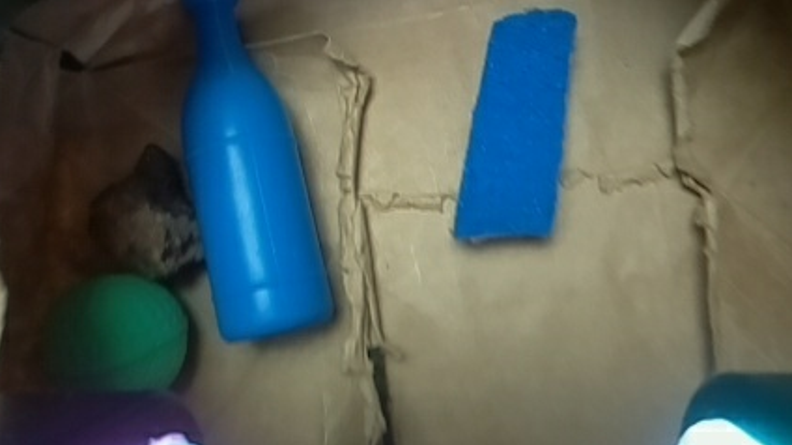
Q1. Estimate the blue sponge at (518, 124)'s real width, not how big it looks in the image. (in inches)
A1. 1.1 inches

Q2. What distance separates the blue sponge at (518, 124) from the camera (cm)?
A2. 17.7 centimetres

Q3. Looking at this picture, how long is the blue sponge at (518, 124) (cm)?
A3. 6.9 centimetres

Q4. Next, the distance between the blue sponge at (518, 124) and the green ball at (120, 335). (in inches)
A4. 4.9 inches

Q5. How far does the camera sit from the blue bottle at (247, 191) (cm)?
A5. 16.9 centimetres

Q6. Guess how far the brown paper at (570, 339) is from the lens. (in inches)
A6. 7.5 inches

